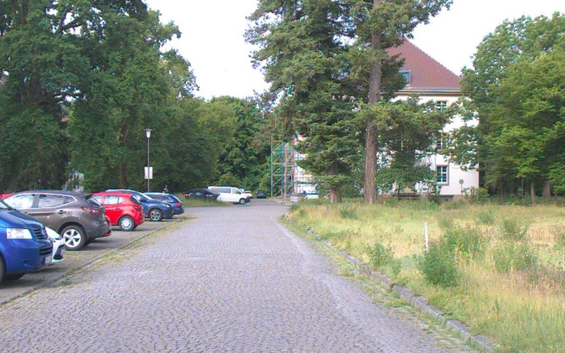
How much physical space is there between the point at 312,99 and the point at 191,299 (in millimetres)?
43410

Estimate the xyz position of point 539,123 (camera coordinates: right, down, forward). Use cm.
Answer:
(1918, -377, 6083)

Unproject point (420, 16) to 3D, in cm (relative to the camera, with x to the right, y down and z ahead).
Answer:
(969, -1064, 5715)

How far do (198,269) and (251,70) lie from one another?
149 feet

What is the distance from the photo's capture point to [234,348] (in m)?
8.00

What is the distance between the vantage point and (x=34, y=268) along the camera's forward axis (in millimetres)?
14068

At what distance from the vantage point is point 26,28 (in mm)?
61435

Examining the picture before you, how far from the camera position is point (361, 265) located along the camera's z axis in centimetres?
1720

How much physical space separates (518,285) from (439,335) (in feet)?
8.95

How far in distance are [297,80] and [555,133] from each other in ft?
62.0

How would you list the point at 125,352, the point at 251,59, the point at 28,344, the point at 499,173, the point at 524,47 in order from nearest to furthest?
the point at 125,352
the point at 28,344
the point at 251,59
the point at 499,173
the point at 524,47

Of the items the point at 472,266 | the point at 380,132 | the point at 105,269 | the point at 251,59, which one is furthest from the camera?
the point at 251,59

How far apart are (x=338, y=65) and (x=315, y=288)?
139ft

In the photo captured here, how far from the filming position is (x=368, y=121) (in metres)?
52.0

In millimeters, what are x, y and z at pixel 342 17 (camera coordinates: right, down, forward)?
(4315, -10713, 58132)

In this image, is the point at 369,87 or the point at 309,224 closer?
the point at 309,224

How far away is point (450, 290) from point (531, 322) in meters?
2.39

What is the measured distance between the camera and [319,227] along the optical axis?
32036 millimetres

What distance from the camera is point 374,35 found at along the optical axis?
5122 centimetres

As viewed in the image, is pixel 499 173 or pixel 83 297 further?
pixel 499 173

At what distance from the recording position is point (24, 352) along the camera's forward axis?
810 centimetres

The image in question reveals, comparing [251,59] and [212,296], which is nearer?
[212,296]

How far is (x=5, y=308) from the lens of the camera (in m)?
12.0
